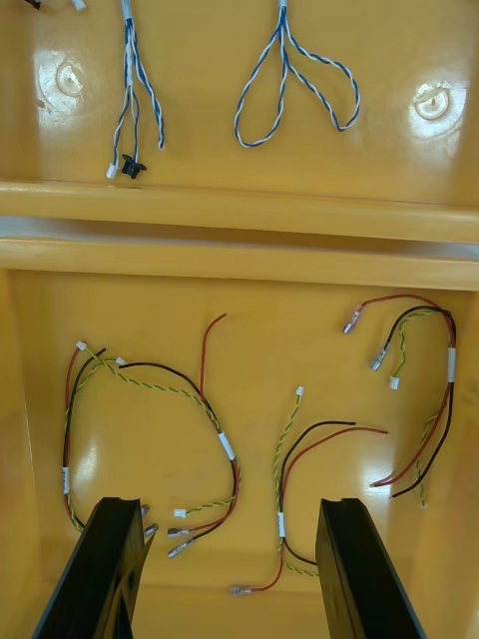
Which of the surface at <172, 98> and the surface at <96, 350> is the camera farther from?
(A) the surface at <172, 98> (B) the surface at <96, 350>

B

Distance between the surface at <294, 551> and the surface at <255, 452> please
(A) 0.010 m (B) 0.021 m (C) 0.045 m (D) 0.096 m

D

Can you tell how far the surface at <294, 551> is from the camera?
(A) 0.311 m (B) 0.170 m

A

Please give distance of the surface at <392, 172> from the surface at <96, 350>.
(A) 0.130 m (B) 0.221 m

B

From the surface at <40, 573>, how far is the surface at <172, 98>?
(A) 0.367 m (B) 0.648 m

A

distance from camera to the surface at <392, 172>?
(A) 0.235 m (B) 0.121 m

A

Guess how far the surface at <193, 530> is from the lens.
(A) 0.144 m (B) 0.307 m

B

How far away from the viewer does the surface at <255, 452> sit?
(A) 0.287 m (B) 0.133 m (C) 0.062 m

A

